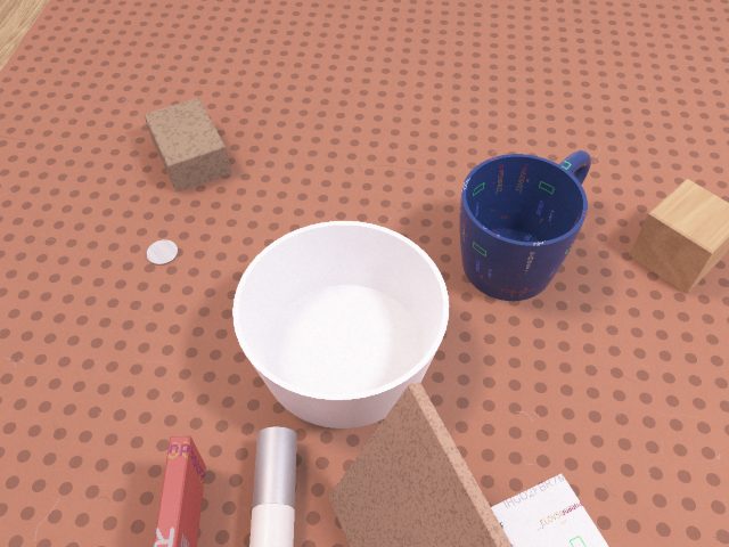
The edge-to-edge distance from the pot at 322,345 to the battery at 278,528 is 11 mm.
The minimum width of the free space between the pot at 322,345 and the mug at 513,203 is 30 mm.
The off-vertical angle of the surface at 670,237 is 0 deg.
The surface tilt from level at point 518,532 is 0 deg.
